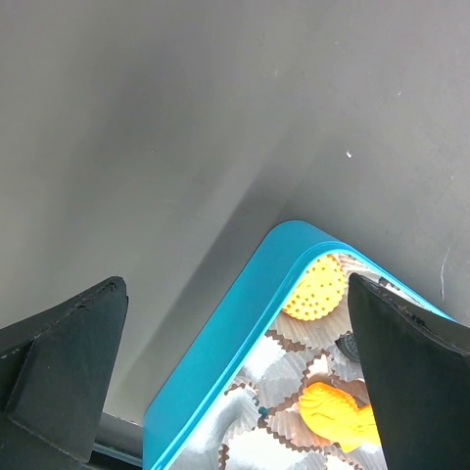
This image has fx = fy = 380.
If the gripper and the round orange dotted cookie seen at column 320, row 289 were listed in the camera's left-to-right order, would the round orange dotted cookie seen at column 320, row 289 come first?
no

If the round orange dotted cookie seen at column 320, row 289 were pushed directly away from the centre of the photo, which way would it move in the image, left or right?
right

If the photo were read like a map with north at the top, which of the orange fish-shaped cookie seen at column 331, row 413 or the round orange dotted cookie seen at column 320, row 289 would be further south?
the orange fish-shaped cookie

